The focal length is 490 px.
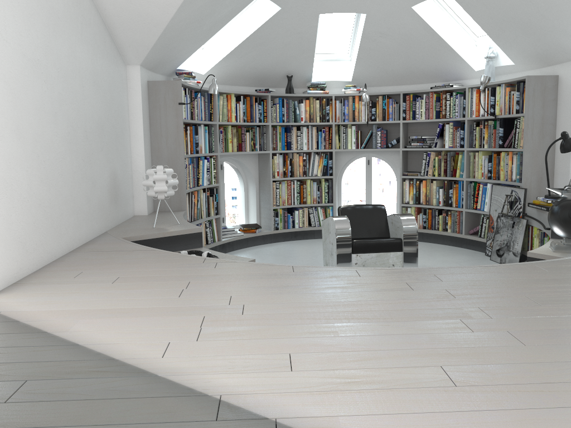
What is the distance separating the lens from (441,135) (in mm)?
6576

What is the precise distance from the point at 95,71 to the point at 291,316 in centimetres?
287

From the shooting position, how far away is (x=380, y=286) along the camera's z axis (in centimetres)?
242

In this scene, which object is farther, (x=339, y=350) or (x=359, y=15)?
(x=359, y=15)

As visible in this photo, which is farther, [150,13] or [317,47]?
[317,47]

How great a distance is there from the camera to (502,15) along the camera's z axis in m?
4.98

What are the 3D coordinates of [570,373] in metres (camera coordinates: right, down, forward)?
(0.86, 0.53, 1.50)

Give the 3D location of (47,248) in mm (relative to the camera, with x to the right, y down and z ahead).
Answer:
(-1446, 299, 3005)

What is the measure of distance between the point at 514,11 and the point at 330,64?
2773 millimetres

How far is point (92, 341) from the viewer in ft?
5.92

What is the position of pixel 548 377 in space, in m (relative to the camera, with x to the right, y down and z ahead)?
(0.79, 0.53, 1.47)

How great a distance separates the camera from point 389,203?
32261 mm

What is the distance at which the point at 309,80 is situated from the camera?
7.05m

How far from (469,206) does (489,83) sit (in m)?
1.52

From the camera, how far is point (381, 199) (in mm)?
32177

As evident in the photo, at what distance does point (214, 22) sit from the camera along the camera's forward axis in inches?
198

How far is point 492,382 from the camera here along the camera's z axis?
145 cm

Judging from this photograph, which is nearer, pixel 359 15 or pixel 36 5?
pixel 36 5

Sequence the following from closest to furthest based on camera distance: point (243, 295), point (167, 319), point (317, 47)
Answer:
point (167, 319), point (243, 295), point (317, 47)

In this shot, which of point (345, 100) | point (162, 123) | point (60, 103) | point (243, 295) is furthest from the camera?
point (345, 100)

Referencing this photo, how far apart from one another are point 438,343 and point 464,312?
0.37 metres

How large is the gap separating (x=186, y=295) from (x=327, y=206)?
5146 mm

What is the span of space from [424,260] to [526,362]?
427 cm
